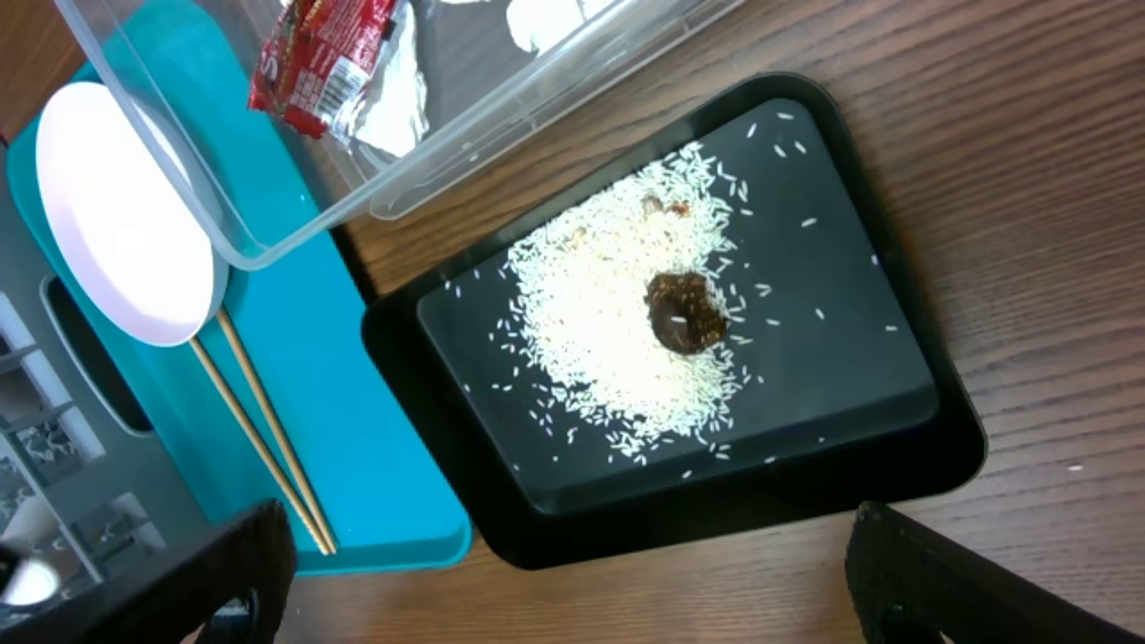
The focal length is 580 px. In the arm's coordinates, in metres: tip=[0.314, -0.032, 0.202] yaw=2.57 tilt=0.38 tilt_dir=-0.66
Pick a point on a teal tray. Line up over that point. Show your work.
Teal tray: at (396, 512)
Spot straight below the gripper: (731, 236)
Gap right in the image ≈ -0.226 m
Gap up in the image ≈ -0.239 m
Image right, in the arm's axes = (cos(yaw), sin(yaw)) = (cos(2.57), sin(2.57)) = (-0.841, 0.541)
Image up, in the arm's axes = (-sin(yaw), cos(yaw)) = (-0.541, -0.841)
Move = gap right · image right + gap up · image up = -0.226 · (-0.841, 0.541) + (-0.239) · (-0.541, -0.841) = (0.319, 0.079) m
Goal = tip + move = (0.314, -0.032) + (0.319, 0.079) = (0.633, 0.047) m
Length of the move = √(0.319² + 0.079²) = 0.329 m
Lined up already (within 0.02 m)? 0.329 ≥ 0.02, so no
